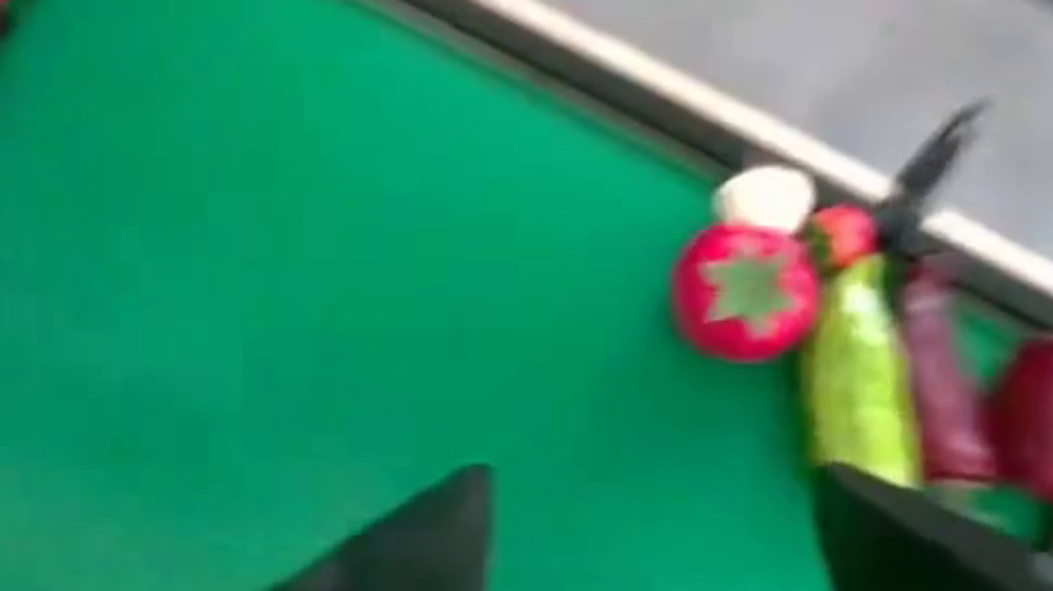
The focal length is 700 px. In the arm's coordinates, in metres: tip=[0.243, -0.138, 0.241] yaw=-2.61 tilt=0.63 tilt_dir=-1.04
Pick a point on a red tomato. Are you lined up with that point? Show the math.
Red tomato: at (746, 289)
Where the gripper would land if lowered straight down: (617, 542)
Gap right in the picture: about 0.058 m
Gap up in the picture: about 0.112 m
Picture right, in the arm's axes = (cos(yaw), sin(yaw)) = (cos(-2.61), sin(-2.61)) = (-0.862, -0.507)
Picture up, in the arm's axes = (-sin(yaw), cos(yaw)) = (0.507, -0.862)
Move = gap right * picture right + gap up * picture up = 0.058 * (-0.862, -0.507) + 0.112 * (0.507, -0.862) = (0.007, -0.126) m
Target = tip + move = (0.243, -0.138) + (0.007, -0.126) = (0.250, -0.264) m
Distance to move = sqrt(0.007^2 + (-0.126)^2) = 0.126 m
Lined up (within 0.02 m)? 0.126 >= 0.02, so no
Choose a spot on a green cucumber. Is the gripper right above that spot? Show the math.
Green cucumber: at (856, 383)
Where the gripper would land if lowered straight down: (617, 542)
Gap right in the picture: about 0.113 m
Gap up in the picture: about 0.073 m
Picture right, in the arm's axes = (cos(yaw), sin(yaw)) = (cos(-2.61), sin(-2.61)) = (-0.862, -0.507)
Picture up, in the arm's axes = (-sin(yaw), cos(yaw)) = (0.507, -0.862)
Move = gap right * picture right + gap up * picture up = 0.113 * (-0.862, -0.507) + 0.073 * (0.507, -0.862) = (-0.060, -0.120) m
Target = tip + move = (0.243, -0.138) + (-0.060, -0.120) = (0.183, -0.258) m
Distance to move = sqrt((-0.060)^2 + (-0.120)^2) = 0.134 m
Lined up (within 0.02 m)? 0.134 >= 0.02, so no
